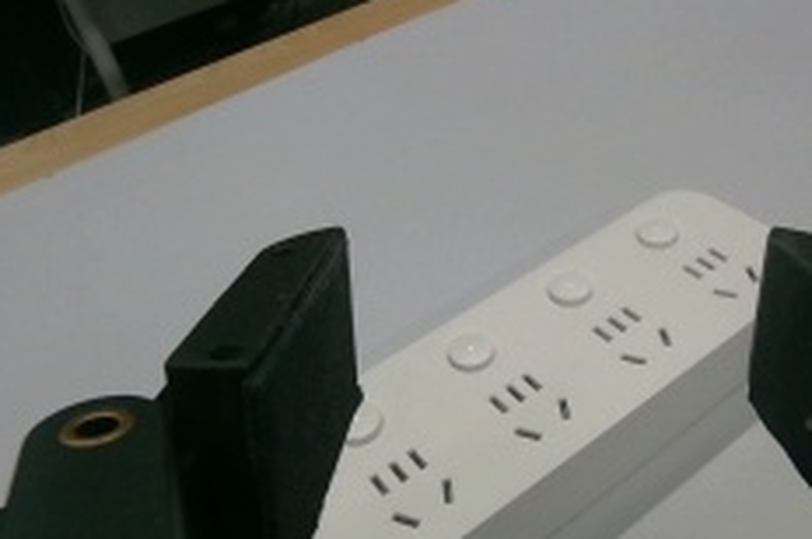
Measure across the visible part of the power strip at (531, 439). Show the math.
Actual span ≈ 7.3 cm
Endpoints: (449, 326), (583, 510)
Apparent span = √((583 − 449)² + (510 − 326)²) = 228 px
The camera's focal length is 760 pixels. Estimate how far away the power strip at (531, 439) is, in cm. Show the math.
Distance from the camera = focal length × actual span / apparent span = 760 × 7.3 / 228 = 24.3 cm
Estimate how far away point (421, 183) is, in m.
0.374
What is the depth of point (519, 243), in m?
0.333
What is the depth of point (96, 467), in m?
0.066
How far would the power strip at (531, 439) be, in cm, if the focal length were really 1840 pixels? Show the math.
Distance from the camera = focal length × actual span / apparent span = 1840 × 7.3 / 228 = 58.9 cm
